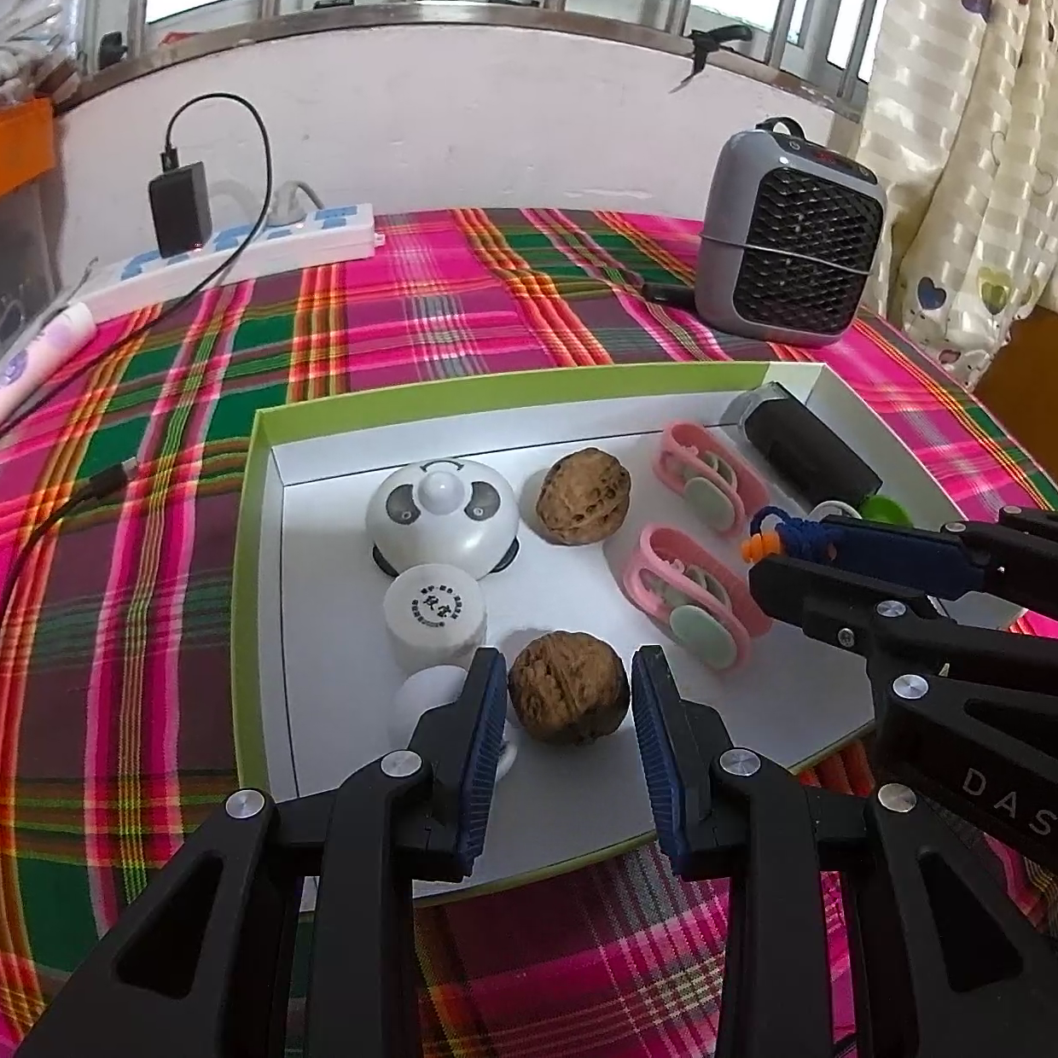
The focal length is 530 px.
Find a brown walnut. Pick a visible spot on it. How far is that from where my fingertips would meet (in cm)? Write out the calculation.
Where the fingertips would meet: pixel (566, 665), depth ≈ 13.1 cm
Brown walnut: pixel (566, 695), depth ≈ 11.2 cm
Ahead = object depth − fingertip depth = 11.2 − 13.1 = -1.9 cm
Right of the fingertips ≈ 0.0 cm
Down from the fingertips ≈ 0.2 cm
Distance = √(ahead² + right² + down²) = √((-1.9)² + 0.0² + 0.2²) = 1.9 cm
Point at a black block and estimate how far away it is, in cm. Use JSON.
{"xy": [810, 452], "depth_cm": 18.8}
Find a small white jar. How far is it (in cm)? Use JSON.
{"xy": [435, 610], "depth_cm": 12.8}
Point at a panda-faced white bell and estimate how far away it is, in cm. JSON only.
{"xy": [441, 516], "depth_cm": 14.8}
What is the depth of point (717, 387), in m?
0.209
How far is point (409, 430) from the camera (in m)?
0.173
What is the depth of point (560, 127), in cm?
42.5
